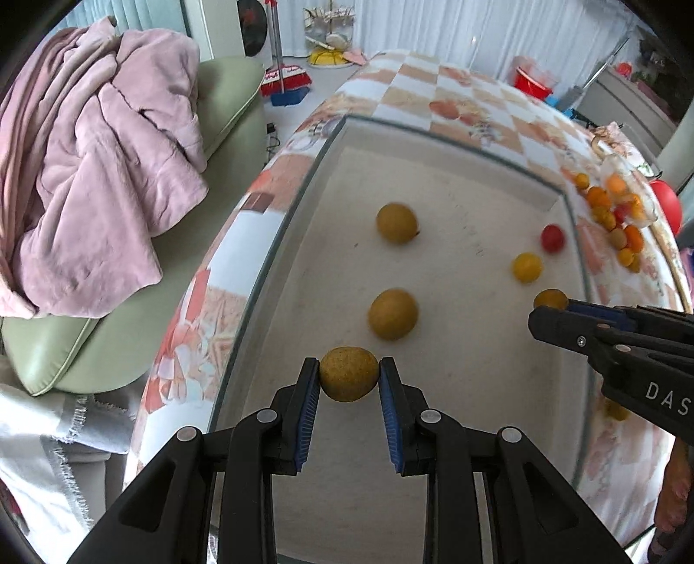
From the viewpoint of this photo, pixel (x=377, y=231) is 18 cm away.
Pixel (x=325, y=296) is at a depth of 16 cm.
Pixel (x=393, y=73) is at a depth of 30 cm.
